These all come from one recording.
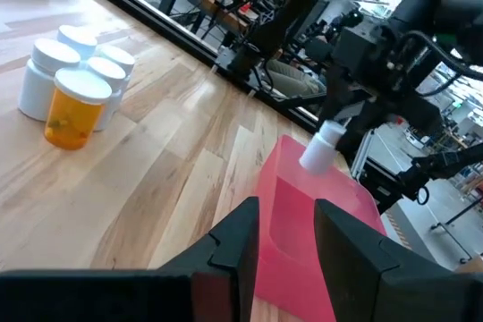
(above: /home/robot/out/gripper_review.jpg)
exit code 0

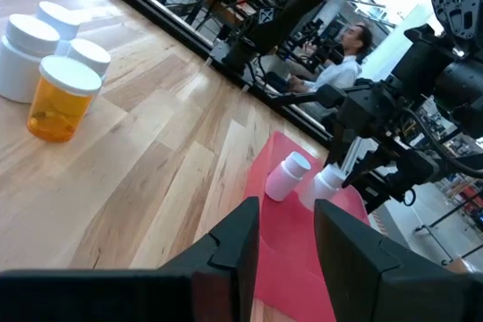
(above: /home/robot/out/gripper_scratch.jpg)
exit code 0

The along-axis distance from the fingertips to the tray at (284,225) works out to 26.4 centimeters.
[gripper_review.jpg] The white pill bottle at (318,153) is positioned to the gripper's right.
